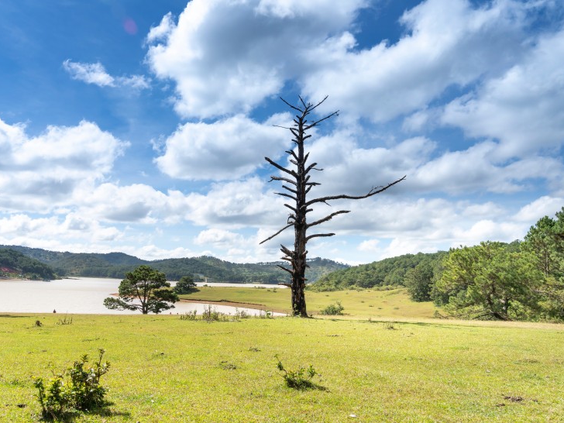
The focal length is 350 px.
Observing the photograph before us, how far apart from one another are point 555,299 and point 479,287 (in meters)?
7.49

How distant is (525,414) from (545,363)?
5763mm

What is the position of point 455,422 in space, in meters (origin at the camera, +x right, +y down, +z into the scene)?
(3.16, 3.84, 6.36)

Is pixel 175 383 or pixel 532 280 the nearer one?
pixel 175 383

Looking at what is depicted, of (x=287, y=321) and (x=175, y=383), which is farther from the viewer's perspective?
(x=287, y=321)

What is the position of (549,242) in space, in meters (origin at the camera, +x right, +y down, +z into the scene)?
(30.55, 3.50, 39.70)

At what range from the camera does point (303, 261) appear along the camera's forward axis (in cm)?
2673

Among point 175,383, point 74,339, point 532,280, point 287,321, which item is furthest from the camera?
point 532,280

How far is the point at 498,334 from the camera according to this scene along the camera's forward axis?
57.7ft

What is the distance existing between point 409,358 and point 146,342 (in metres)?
9.74

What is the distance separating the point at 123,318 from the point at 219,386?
19.0 metres

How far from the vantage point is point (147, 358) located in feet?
36.1

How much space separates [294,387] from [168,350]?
19.4 feet

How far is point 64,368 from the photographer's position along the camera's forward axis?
31.0 ft

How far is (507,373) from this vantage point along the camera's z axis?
9988 mm

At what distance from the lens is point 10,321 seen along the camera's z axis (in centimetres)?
2211

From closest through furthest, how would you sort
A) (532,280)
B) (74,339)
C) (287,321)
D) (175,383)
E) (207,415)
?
1. (207,415)
2. (175,383)
3. (74,339)
4. (287,321)
5. (532,280)

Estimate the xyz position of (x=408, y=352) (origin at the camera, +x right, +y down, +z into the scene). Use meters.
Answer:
(4.59, 5.09, 12.71)

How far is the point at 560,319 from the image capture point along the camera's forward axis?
35.7m

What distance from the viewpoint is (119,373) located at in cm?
917

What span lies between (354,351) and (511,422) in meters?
6.65

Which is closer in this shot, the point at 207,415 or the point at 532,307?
the point at 207,415

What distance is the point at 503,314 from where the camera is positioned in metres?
40.4
